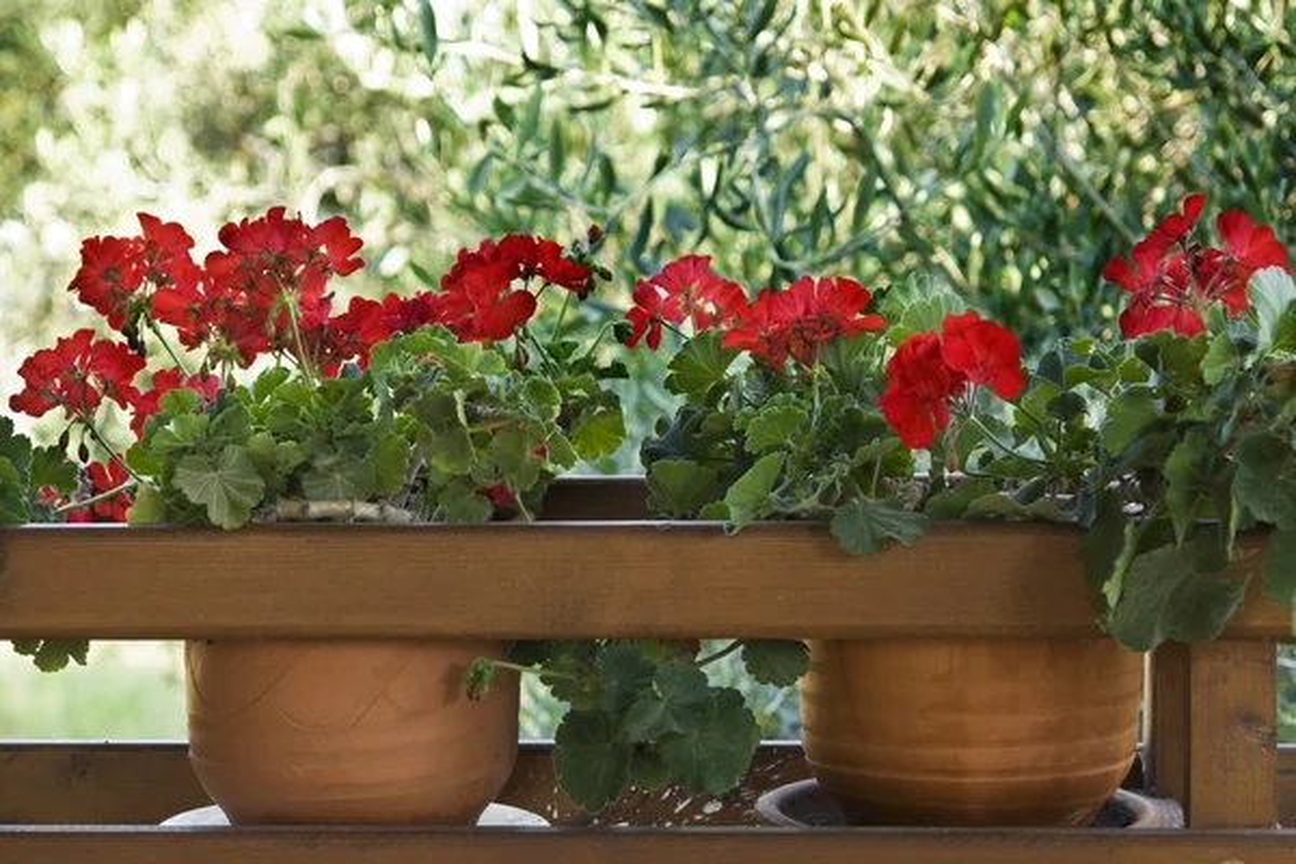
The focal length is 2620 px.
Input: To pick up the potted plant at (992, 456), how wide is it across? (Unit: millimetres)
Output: about 376 millimetres
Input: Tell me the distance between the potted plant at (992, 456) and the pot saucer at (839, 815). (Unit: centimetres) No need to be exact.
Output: about 25 centimetres
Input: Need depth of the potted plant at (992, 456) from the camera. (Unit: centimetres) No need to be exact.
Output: about 168 centimetres
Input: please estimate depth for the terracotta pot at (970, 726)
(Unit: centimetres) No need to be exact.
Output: about 155 centimetres
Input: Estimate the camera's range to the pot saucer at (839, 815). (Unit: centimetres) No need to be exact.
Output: about 165 centimetres
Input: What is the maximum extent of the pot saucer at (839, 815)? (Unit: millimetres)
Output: about 268 millimetres
